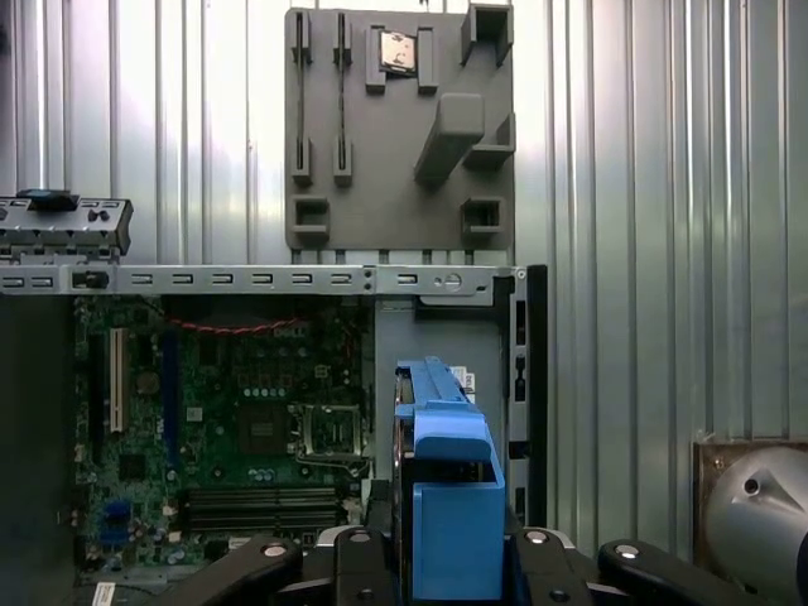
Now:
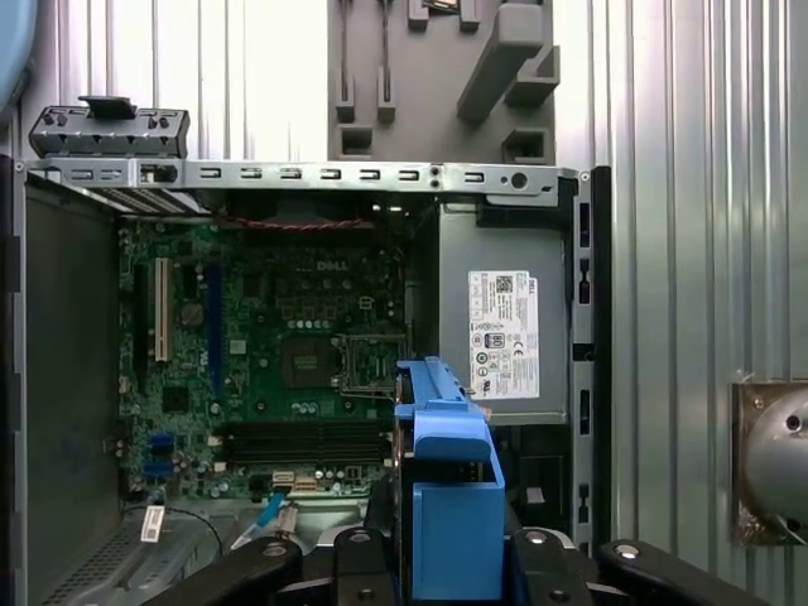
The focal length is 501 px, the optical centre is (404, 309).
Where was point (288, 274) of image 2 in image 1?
[244, 342]
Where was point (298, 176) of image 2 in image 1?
[230, 280]
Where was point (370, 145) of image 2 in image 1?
[327, 211]
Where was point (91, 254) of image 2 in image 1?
[43, 329]
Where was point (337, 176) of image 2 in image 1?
[269, 280]
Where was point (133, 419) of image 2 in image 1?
[89, 487]
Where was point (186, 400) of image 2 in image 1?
[142, 468]
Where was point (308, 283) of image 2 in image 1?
[264, 351]
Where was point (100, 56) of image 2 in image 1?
[58, 122]
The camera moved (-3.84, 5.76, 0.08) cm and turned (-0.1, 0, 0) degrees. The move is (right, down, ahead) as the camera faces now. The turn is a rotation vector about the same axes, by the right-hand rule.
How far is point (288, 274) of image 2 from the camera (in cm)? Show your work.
Same point in image 1: (244, 342)
Lens distortion: small
With the camera's turn undone = (244, 342) rotated by (0.1, 0, 0) degrees = (244, 341)
Parallax in y = 341 - 274 = 67 px
Pixels from centre = 341 - 309 = 32 px
Depth = (focal length · move down - pixels from centre · move ahead) / parallax = (501 · 5.76 - 32 · 0.08) / 67 = (2885.76 - 2.56) / 67 = 2883.2 / 67 = 43.0 cm
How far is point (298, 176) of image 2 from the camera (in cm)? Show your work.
Same point in image 1: (230, 280)
Lens distortion: small
With the camera's turn undone = (230, 280) rotated by (0.1, 0, 0) degrees = (230, 279)
Parallax in y = 279 - 176 = 103 px
Pixels from centre = 279 - 309 = -30 px
Depth = (focal length · move down - pixels from centre · move ahead) / parallax = (501 · 5.76 - (-30) · 0.08) / 103 = (2885.76 - (-2.4)) / 103 = 2888.16 / 103 = 28.0 cm
